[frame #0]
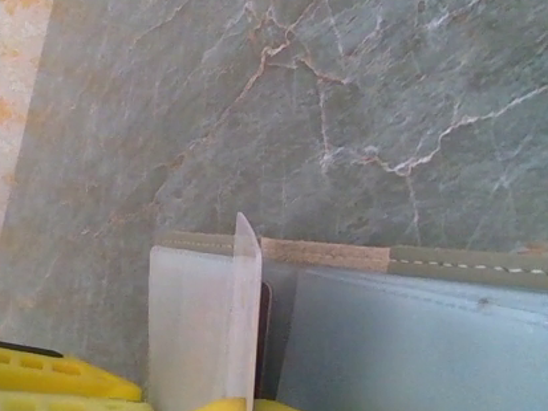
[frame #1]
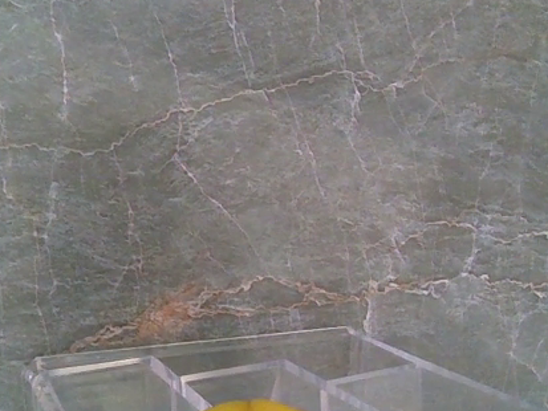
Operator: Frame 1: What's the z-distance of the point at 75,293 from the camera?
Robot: ~137 millimetres.
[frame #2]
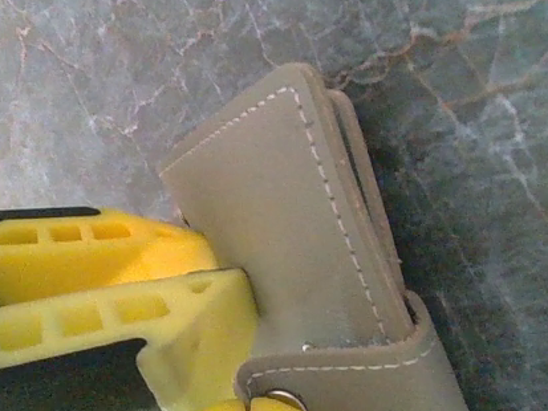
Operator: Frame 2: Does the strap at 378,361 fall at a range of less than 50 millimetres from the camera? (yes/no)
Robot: No.
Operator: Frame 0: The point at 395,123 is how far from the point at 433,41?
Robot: ~19 millimetres.
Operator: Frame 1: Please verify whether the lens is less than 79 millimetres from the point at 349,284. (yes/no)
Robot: No.
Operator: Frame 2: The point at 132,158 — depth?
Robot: ~176 millimetres.
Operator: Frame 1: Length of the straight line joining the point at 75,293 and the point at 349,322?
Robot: ~80 millimetres.
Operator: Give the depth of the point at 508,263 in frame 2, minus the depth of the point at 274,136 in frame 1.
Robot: -54 millimetres.
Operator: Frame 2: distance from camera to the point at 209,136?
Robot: ~113 millimetres.
